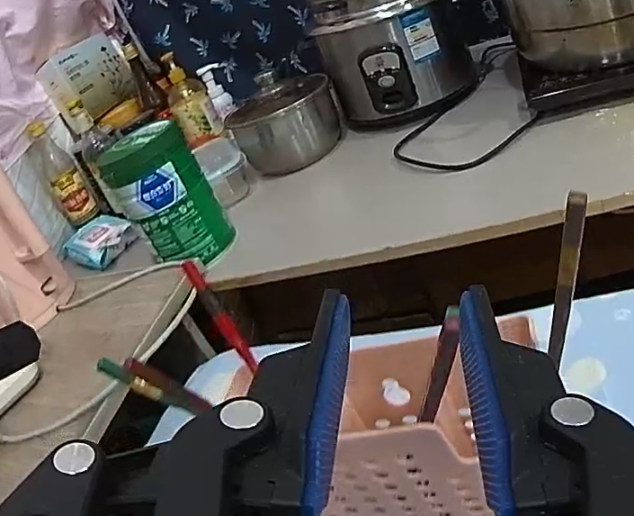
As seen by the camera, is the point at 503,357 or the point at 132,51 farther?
the point at 132,51

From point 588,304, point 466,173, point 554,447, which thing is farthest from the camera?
point 466,173

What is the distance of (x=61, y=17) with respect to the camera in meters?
1.03

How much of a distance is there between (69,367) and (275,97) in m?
0.51

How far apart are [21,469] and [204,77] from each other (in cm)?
87.1

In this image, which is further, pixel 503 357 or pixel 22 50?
pixel 22 50

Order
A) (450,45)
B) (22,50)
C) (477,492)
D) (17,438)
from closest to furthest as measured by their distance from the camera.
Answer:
(477,492), (17,438), (450,45), (22,50)

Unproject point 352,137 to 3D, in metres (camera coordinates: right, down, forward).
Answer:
(0.057, -0.199, 0.911)

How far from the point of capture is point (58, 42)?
105.0cm

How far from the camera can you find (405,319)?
32.43 inches

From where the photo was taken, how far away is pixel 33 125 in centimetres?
95.5

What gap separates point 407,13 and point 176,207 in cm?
43.3

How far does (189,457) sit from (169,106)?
109.7 cm

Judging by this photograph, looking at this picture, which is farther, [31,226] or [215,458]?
[31,226]

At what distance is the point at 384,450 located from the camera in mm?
274

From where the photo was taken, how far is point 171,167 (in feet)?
2.26

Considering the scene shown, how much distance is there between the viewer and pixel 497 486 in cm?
7.4

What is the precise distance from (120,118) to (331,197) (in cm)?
57.3

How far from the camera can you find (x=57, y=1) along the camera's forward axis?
1.00m

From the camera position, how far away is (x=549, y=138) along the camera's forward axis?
64.6 cm

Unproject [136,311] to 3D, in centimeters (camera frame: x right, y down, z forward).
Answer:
(-22.5, 7.0, 67.0)

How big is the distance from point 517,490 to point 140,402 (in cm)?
61.3

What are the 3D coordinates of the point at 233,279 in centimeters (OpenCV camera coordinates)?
(-10.5, 2.8, 69.8)
